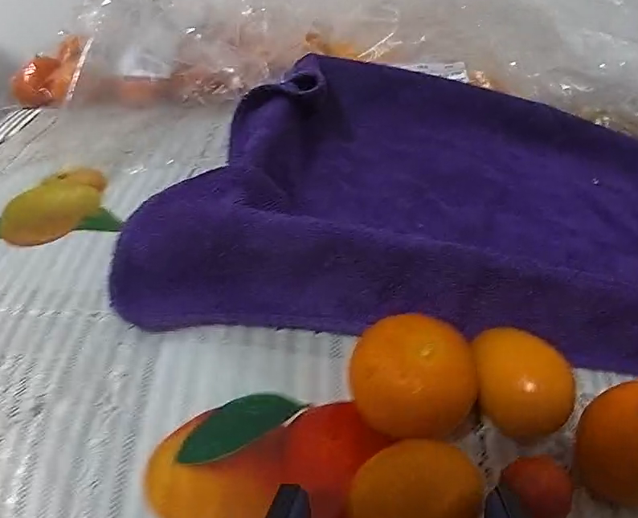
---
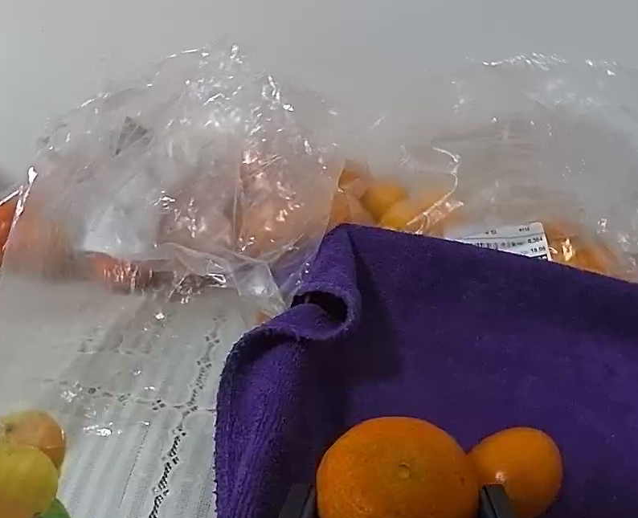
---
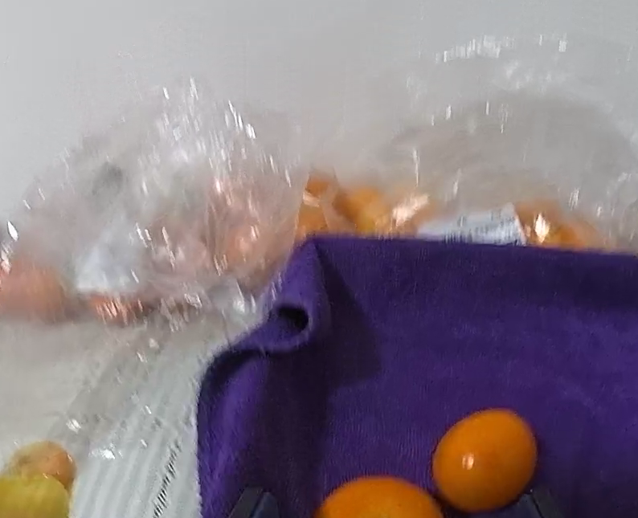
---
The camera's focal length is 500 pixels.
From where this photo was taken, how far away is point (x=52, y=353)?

24.4 cm

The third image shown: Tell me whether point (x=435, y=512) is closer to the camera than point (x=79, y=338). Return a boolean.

true

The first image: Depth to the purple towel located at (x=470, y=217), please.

23.5 cm

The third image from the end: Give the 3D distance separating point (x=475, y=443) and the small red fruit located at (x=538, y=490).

3.1 cm

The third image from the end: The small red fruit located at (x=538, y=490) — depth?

11.4 cm

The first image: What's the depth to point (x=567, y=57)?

34.4 cm

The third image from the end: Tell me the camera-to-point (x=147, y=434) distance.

13.6 cm

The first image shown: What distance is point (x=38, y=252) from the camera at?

19.8 cm

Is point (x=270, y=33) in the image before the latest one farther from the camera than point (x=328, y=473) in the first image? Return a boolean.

true

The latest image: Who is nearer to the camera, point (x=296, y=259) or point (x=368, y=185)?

point (x=296, y=259)

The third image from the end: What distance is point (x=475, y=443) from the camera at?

14.3 cm

